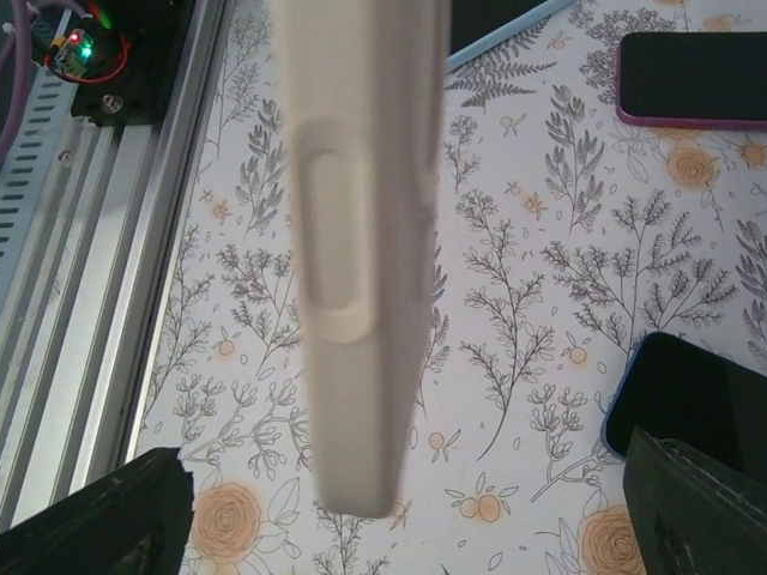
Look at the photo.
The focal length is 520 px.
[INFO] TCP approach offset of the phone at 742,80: 27.6 centimeters
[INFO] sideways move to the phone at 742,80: Right: 19.9 centimeters
